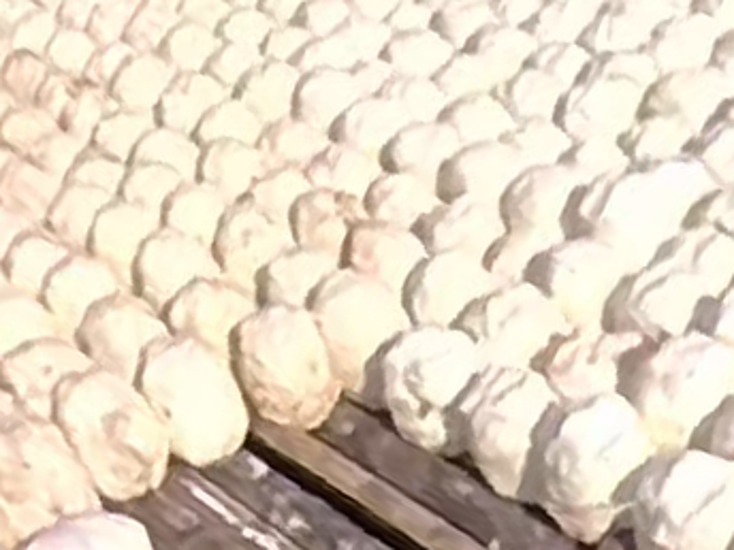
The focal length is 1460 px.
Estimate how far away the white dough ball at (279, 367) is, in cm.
120.1
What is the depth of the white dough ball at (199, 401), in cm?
118.1
